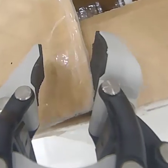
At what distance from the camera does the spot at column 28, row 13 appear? roughly 16.2 cm
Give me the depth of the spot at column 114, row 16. roughly 17.5 cm
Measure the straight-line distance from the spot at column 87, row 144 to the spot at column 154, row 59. roughly 18.8 cm
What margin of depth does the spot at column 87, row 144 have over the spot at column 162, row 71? roughly 14.8 cm
